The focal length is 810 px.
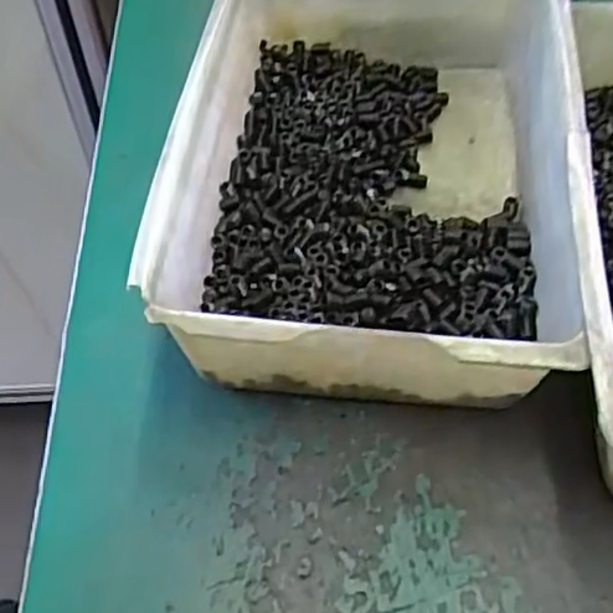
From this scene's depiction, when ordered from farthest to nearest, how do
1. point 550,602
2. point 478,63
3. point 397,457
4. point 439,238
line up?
point 478,63
point 439,238
point 397,457
point 550,602

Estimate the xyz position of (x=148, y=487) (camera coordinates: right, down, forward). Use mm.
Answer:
(-52, 59, 260)

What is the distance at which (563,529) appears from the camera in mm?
241

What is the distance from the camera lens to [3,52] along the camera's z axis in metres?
0.69

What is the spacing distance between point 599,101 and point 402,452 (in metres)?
0.17

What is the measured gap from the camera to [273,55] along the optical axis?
366mm

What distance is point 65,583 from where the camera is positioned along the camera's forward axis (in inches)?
9.53

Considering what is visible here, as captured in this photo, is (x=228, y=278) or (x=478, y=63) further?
(x=478, y=63)

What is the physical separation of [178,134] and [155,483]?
123mm

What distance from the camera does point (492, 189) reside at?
0.33m

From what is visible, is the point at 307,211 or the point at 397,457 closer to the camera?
the point at 397,457

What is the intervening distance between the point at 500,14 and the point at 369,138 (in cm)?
7.6

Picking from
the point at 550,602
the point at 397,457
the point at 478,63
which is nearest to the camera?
the point at 550,602

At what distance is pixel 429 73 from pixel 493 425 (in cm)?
17.5

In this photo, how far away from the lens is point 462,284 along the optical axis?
28.0cm

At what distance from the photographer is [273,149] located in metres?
0.33

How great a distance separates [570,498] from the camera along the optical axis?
0.807 feet

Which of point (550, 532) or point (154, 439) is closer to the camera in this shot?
point (550, 532)

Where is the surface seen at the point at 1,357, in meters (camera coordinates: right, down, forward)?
(-0.354, 0.060, 0.929)

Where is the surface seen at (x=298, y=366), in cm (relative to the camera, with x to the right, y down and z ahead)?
(-0.3, 1.9, 25.5)

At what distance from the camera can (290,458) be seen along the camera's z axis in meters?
0.26

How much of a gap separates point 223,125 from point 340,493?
0.15 meters

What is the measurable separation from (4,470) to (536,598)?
1.01 meters
